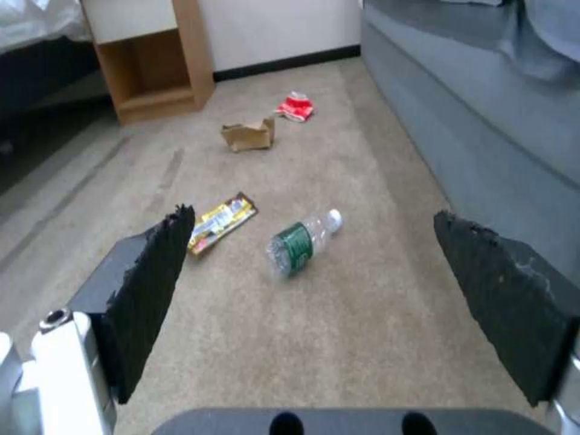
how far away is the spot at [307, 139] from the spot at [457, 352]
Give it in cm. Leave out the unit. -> 68.8
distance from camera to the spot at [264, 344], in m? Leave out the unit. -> 0.472
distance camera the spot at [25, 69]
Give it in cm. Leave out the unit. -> 105.1
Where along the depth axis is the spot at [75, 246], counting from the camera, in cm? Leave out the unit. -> 75.3
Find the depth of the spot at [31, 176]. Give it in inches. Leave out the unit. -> 44.8
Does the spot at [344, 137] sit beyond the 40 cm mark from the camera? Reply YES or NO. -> YES
